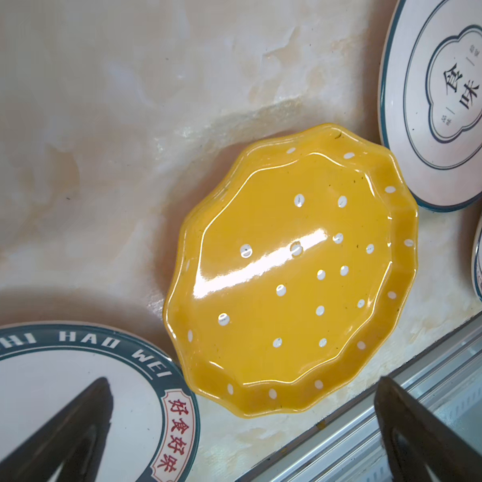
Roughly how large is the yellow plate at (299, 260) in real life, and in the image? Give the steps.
Real size ≈ 18.9 cm
Edge pixels: (225, 406), (355, 135)
Size in the image = √((355 − 225)² + (406 − 135)²) = 301 px
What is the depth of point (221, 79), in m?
0.152
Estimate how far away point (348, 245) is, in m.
0.211
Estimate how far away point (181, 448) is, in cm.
19.3
